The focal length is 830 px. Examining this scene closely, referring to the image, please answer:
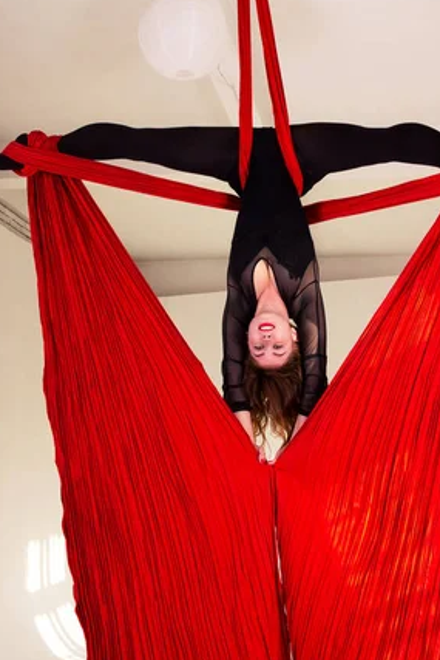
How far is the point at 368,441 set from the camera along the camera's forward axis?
1305 mm

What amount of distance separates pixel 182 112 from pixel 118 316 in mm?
2532

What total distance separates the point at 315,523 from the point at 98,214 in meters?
0.65

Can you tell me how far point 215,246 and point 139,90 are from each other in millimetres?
2696

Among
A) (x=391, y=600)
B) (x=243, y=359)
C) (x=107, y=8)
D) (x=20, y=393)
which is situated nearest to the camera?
(x=391, y=600)

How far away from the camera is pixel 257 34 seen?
3.10 m

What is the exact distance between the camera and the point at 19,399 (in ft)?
14.5

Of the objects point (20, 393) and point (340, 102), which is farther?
point (20, 393)

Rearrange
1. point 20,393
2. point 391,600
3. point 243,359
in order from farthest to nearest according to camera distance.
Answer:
point 20,393, point 243,359, point 391,600

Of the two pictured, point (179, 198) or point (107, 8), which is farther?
point (107, 8)

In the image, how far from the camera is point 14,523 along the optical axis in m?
4.29

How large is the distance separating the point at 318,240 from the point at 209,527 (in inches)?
190

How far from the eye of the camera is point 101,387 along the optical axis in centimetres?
138

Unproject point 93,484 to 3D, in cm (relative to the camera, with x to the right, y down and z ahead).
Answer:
(-20, 25, 136)

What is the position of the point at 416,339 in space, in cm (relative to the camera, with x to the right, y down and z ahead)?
(32, 2, 135)

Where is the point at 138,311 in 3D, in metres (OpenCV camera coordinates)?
(-0.14, -0.03, 1.41)

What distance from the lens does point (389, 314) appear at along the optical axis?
137 cm

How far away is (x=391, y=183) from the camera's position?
15.5 ft

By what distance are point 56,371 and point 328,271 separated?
206 inches

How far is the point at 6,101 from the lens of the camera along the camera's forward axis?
3.58m

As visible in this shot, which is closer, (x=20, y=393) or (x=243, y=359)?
(x=243, y=359)

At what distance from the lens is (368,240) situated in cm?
598

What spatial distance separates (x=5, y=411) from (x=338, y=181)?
2065mm
